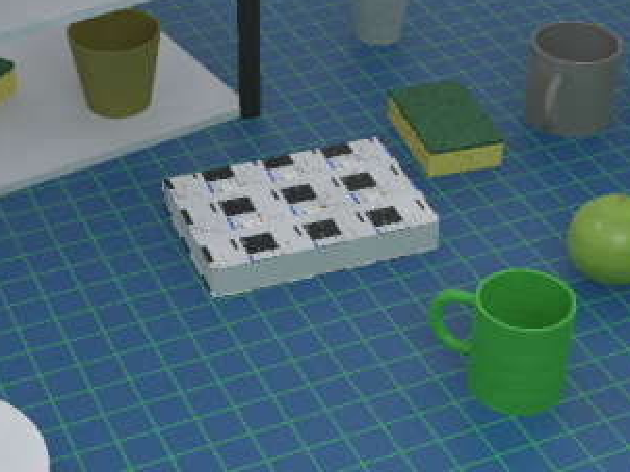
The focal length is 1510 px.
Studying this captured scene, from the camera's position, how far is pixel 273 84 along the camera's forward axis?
1.52 m

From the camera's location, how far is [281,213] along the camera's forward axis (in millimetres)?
1283

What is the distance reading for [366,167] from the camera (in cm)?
134.2

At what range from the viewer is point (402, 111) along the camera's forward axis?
142.1 centimetres

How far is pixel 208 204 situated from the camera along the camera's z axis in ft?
4.24

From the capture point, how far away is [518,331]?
3.550ft

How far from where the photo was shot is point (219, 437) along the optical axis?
3.622 ft

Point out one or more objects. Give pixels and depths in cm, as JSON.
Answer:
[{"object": "sponge", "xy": [445, 127], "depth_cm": 139.7}]
